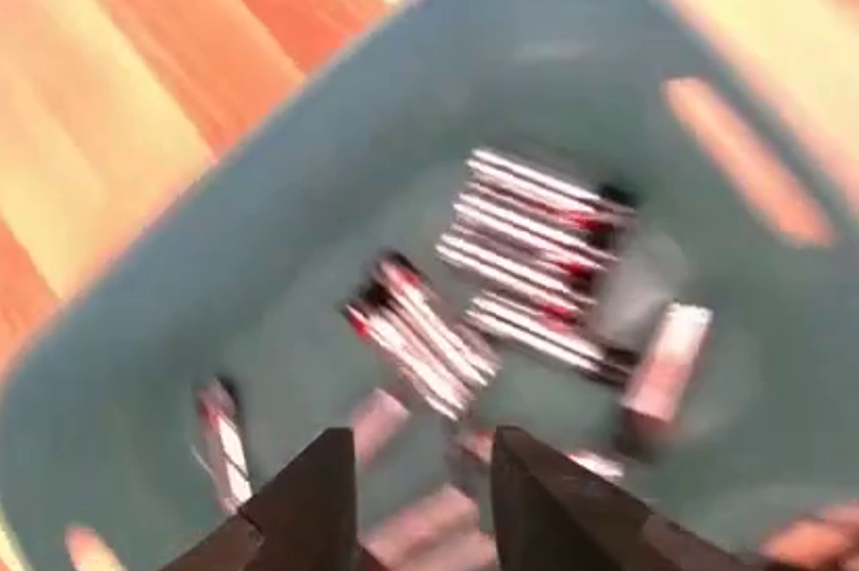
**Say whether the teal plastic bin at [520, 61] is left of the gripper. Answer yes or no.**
No.

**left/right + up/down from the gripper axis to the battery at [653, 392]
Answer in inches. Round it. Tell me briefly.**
The gripper should go 3 inches right and 1 inch down.

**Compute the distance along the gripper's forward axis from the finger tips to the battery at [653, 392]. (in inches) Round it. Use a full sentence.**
Along the gripper's pointing direction, the battery at [653, 392] lies ahead of the fingertips by 3 inches.

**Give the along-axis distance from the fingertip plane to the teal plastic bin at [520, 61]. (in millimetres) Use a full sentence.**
Counting only the direction the gripper points, the teal plastic bin at [520, 61] is ahead of the jaw tips by 111 millimetres.

